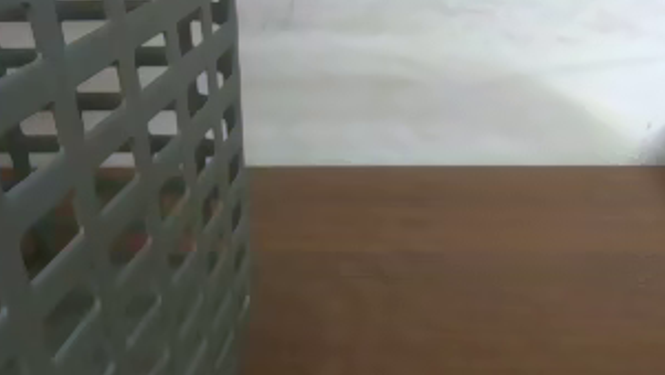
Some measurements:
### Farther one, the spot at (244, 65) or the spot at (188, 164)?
spot at (244, 65)

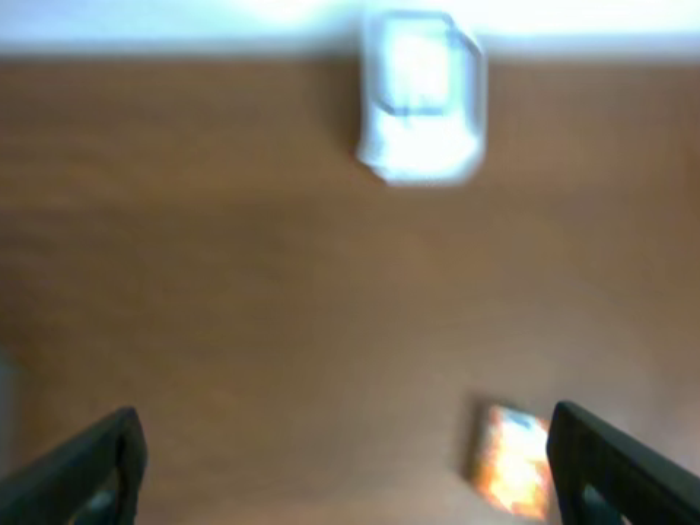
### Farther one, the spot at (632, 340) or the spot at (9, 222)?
spot at (632, 340)

